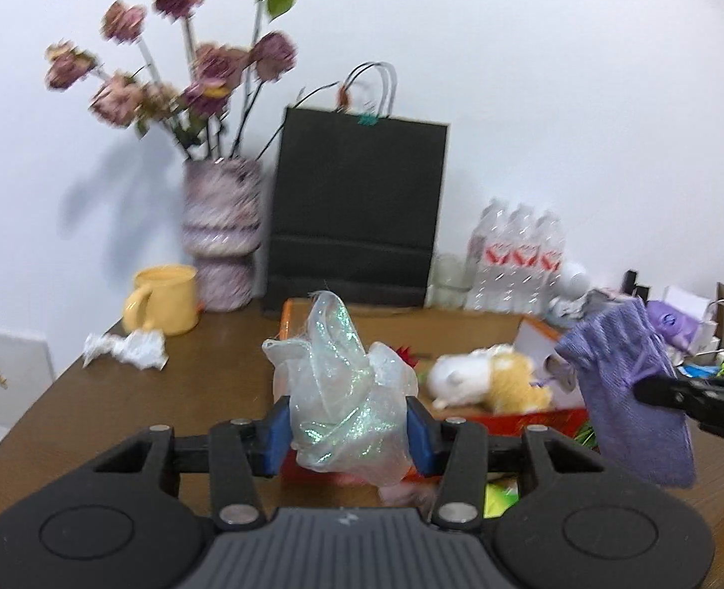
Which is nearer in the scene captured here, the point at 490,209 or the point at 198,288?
the point at 198,288

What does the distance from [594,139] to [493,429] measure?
0.724 m

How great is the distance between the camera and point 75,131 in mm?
539

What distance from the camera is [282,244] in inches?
21.76

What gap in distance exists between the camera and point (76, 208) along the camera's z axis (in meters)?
0.587

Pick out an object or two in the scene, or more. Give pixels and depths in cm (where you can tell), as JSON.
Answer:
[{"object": "green packet", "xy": [499, 499], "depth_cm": 23.4}, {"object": "yellow mug", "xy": [164, 308], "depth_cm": 45.6}, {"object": "black paper bag", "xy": [357, 218], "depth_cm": 55.7}, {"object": "orange-red cardboard box", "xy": [517, 421]}, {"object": "shimmery translucent organza bag", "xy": [347, 408], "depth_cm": 13.5}]

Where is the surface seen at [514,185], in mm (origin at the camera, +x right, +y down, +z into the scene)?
(300, -217, 675)

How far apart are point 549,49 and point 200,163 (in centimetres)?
71.1

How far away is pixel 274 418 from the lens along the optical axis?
0.377 feet

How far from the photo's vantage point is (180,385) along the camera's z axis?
0.366 metres

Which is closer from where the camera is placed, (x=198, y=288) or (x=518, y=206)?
(x=198, y=288)

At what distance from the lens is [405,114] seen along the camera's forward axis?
0.617 metres

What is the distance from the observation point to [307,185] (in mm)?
536

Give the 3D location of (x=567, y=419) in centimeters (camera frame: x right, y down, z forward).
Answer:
(17.8, 10.4, 27.5)

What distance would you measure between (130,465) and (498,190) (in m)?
0.727

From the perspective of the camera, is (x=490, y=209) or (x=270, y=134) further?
(x=490, y=209)

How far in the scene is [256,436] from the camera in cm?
10.2

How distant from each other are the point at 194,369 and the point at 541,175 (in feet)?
2.316
